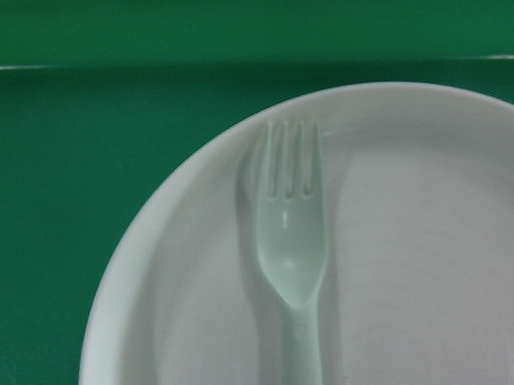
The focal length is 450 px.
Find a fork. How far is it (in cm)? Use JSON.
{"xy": [292, 246], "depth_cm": 14.2}
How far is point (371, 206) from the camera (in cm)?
14.5
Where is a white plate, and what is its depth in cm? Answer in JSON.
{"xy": [445, 286], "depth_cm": 14.2}
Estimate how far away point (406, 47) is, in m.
0.148
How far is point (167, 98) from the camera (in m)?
0.152
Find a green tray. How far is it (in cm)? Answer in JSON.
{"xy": [46, 208], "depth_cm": 15.1}
